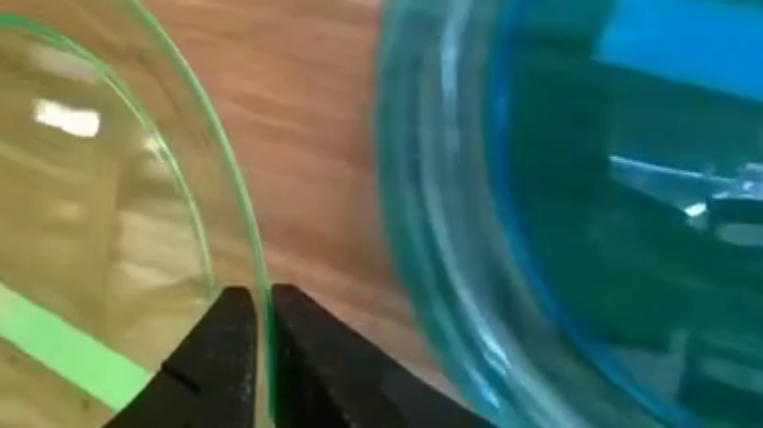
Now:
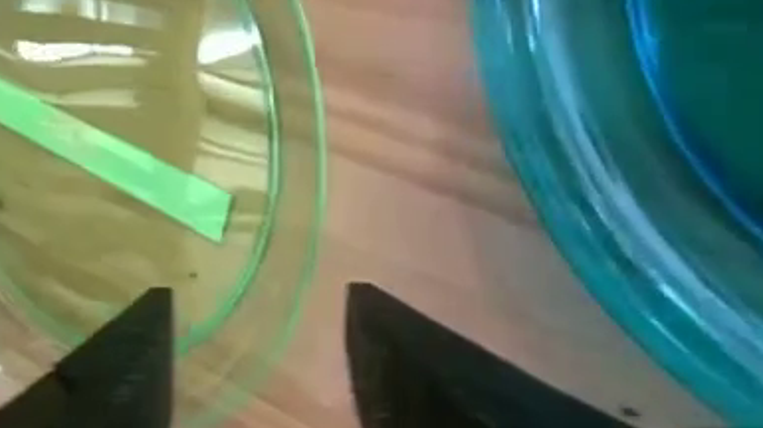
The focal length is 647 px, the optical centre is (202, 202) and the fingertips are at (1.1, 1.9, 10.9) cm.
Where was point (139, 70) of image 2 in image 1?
[50, 219]
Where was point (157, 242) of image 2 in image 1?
[53, 399]
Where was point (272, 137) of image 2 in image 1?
[209, 295]
